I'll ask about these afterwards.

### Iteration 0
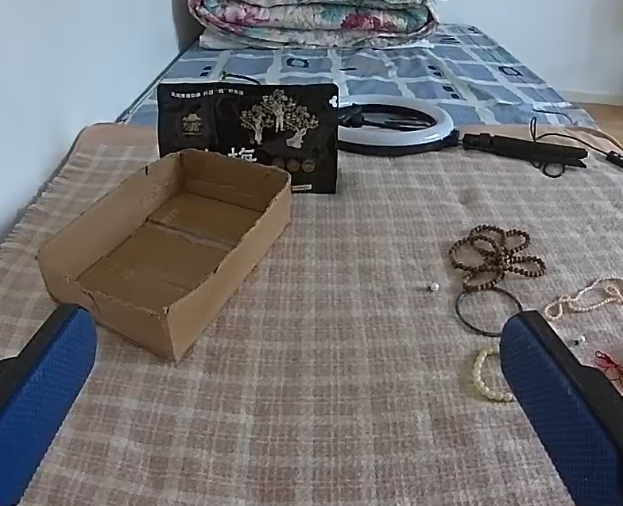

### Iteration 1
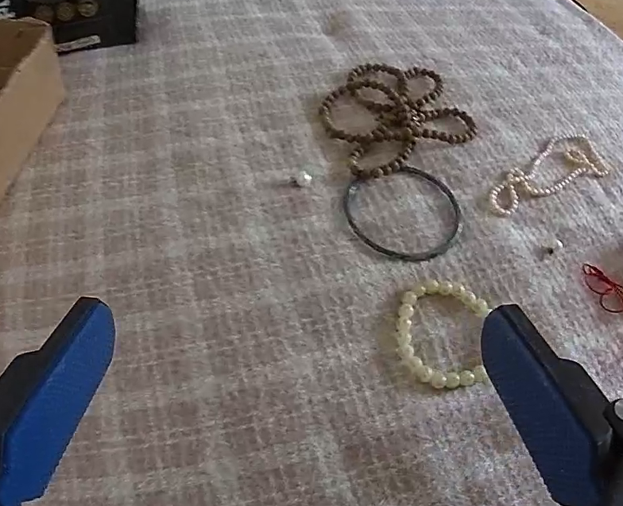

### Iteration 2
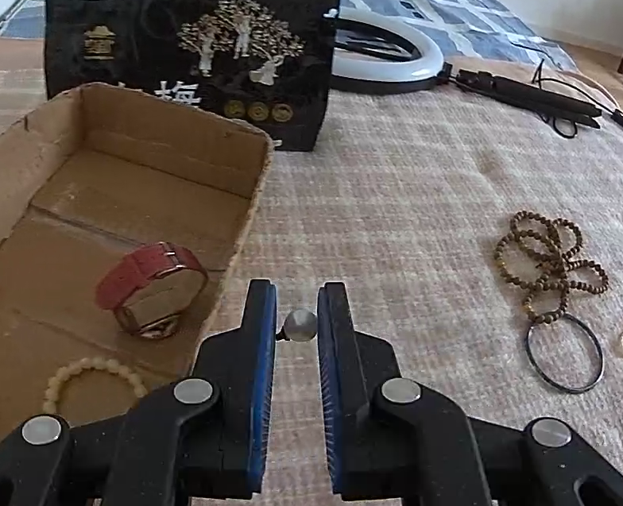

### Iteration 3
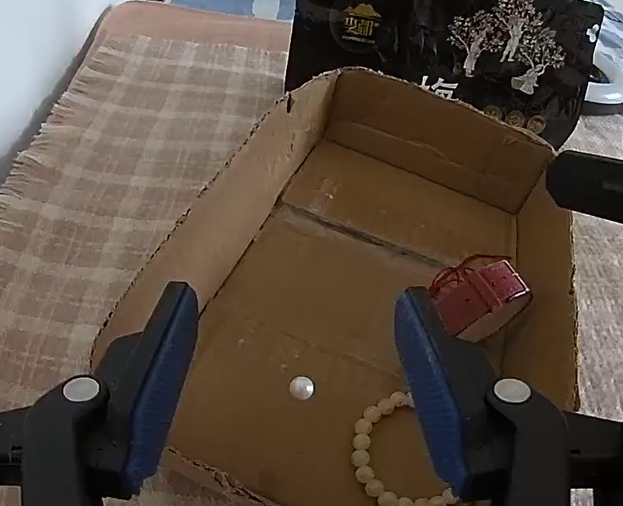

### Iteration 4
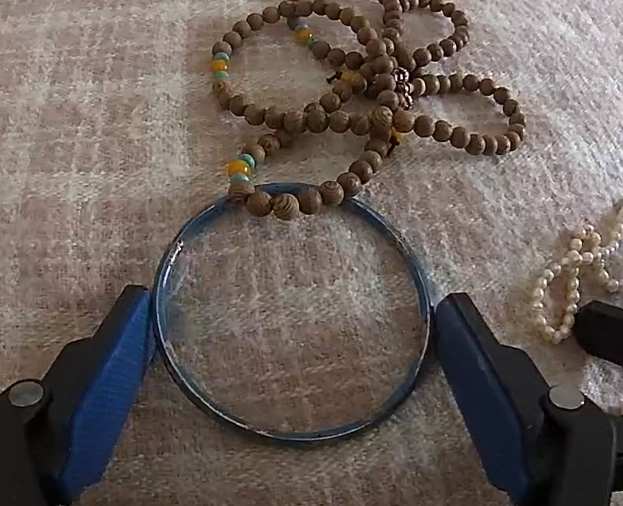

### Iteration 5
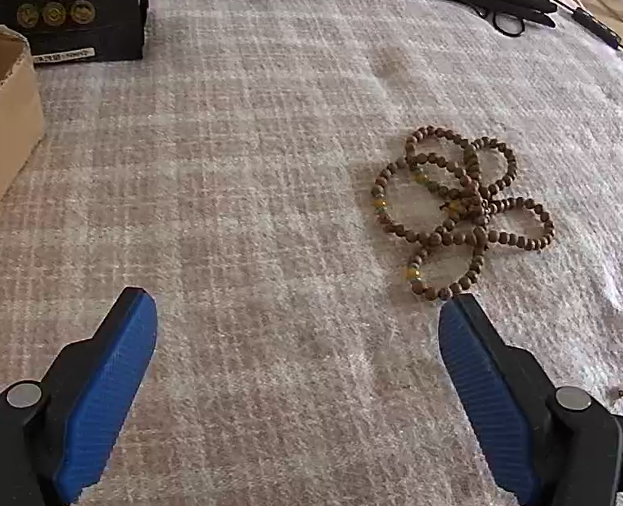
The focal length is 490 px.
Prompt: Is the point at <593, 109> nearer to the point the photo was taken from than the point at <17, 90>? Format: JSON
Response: {"answer": false}

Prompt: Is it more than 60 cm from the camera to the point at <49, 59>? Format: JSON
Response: {"answer": false}

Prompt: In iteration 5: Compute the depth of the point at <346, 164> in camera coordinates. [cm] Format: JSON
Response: {"answer_cm": 27.6}

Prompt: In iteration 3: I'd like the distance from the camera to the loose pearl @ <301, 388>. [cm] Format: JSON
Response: {"answer_cm": 22.1}

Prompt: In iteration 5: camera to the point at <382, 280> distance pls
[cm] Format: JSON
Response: {"answer_cm": 23.6}

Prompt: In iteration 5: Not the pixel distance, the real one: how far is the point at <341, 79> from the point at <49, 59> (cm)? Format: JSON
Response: {"answer_cm": 20.2}

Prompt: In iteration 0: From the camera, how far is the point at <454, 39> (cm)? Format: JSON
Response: {"answer_cm": 148.4}

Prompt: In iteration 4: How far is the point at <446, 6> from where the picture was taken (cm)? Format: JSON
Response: {"answer_cm": 18.8}

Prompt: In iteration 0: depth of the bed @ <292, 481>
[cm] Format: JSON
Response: {"answer_cm": 33.2}

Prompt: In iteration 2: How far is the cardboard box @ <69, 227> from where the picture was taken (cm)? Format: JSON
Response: {"answer_cm": 31.2}

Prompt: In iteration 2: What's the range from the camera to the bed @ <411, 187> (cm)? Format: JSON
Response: {"answer_cm": 42.0}

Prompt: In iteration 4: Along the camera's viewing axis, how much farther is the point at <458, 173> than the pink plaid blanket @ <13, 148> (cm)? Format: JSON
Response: {"answer_cm": 2.3}

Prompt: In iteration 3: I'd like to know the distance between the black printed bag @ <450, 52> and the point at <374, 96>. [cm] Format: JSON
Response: {"answer_cm": 6.9}

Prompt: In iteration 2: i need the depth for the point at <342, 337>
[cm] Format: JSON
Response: {"answer_cm": 10.0}

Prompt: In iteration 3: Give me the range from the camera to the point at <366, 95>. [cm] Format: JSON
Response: {"answer_cm": 31.8}

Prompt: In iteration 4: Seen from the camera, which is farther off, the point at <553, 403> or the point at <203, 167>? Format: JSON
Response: {"answer": "point at <203, 167>"}

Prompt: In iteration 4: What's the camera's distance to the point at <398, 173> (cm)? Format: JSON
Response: {"answer_cm": 14.5}

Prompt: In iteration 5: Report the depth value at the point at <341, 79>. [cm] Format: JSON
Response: {"answer_cm": 32.3}

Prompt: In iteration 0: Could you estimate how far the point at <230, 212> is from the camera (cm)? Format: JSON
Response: {"answer_cm": 59.6}

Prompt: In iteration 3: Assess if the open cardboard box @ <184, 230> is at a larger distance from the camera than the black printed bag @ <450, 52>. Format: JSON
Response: {"answer": false}

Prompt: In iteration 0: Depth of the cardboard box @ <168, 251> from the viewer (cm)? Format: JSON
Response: {"answer_cm": 53.1}

